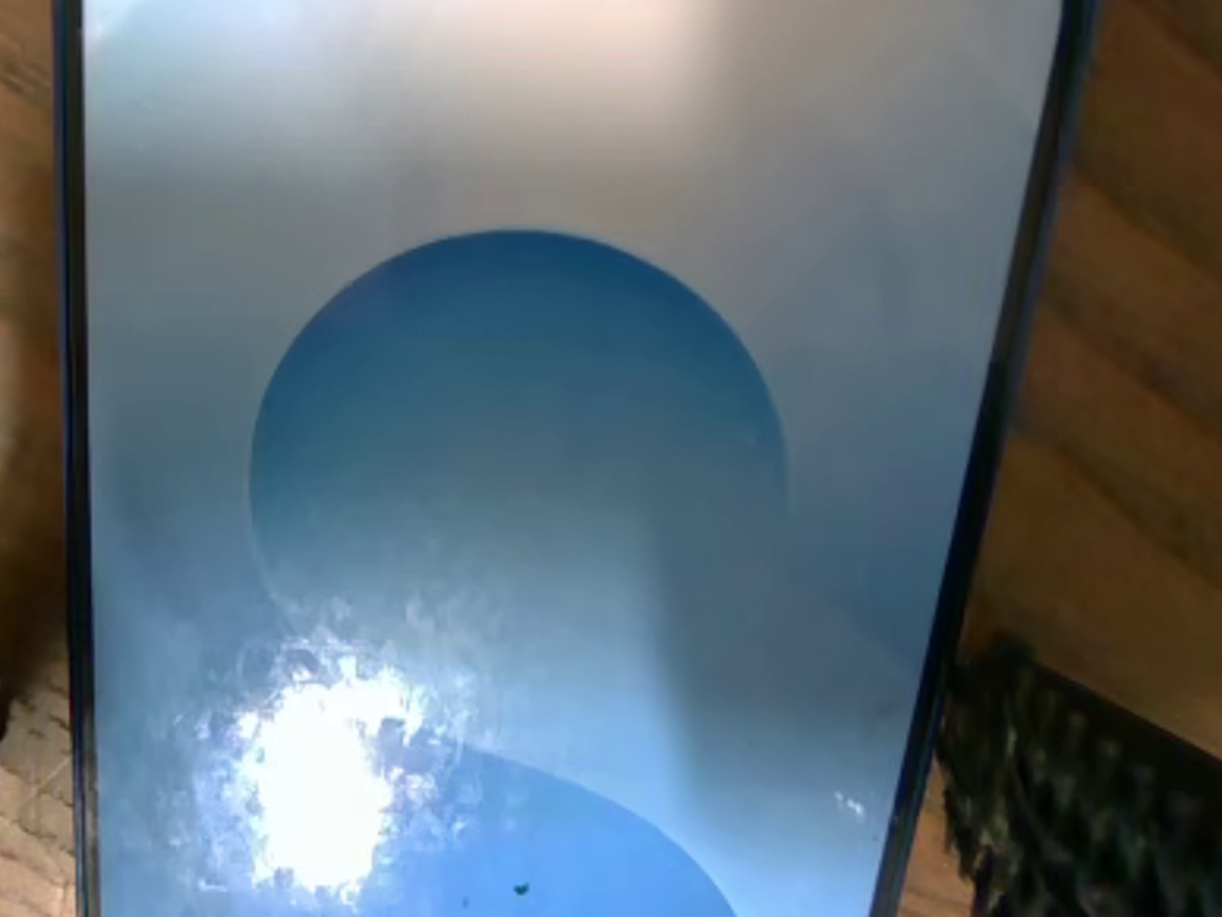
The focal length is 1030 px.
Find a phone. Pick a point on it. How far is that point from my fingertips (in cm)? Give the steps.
Where the fingertips would meet: pixel (451, 713), depth ≈ 9.5 cm
Phone: pixel (562, 124), depth ≈ 7.8 cm
Ahead = object depth − fingertip depth = 7.8 − 9.5 = -1.7 cm
Right of the fingertips ≈ 0.9 cm
Down from the fingertips ≈ -5.1 cm
Distance = √(ahead² + right² + down²) = √((-1.7)² + 0.9² + (-5.1)²) = 5.5 cm
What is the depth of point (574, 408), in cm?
8.3
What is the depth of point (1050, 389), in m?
0.089
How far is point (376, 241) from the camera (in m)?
0.081
